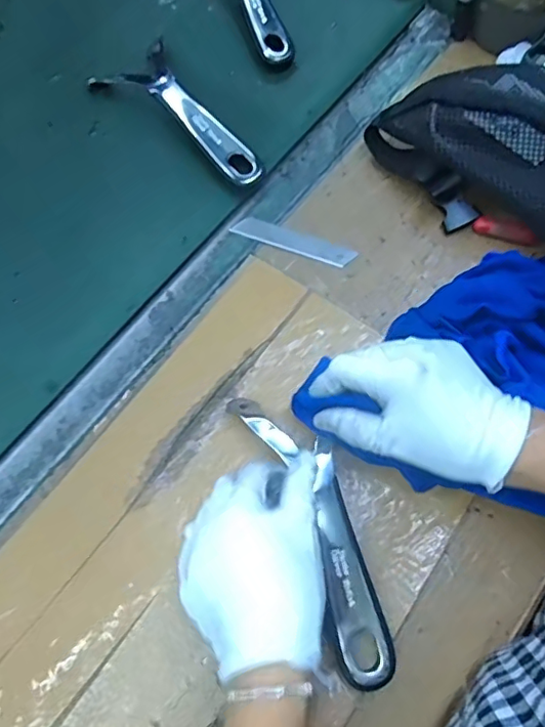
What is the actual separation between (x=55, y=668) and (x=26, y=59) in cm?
54.3

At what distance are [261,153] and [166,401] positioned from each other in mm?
294

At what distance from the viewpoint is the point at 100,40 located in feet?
1.838

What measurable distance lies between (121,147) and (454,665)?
1.604ft

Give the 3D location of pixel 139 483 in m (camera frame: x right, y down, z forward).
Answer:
(-0.094, 0.085, 0.403)

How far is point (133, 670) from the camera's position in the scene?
35.9 cm

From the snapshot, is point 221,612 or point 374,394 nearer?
point 221,612

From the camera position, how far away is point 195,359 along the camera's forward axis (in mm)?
662

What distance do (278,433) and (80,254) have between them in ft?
0.794

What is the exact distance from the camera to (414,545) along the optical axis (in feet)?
1.262

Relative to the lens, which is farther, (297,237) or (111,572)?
(297,237)

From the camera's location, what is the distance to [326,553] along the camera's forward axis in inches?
14.31

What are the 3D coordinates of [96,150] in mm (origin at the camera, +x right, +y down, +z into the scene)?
(-160, -194, 518)

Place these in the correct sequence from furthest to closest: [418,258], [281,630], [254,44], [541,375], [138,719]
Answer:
1. [254,44]
2. [418,258]
3. [541,375]
4. [138,719]
5. [281,630]

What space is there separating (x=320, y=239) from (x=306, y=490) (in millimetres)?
221

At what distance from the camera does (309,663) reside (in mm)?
292

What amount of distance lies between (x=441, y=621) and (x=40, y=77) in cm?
58.4

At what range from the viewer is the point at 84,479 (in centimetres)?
59.9

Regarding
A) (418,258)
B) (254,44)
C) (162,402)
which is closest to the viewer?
(418,258)

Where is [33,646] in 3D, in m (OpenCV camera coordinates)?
(-0.153, 0.181, 0.364)

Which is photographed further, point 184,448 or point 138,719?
point 184,448

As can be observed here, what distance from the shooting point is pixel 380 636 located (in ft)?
1.153

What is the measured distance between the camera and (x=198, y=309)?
0.453m
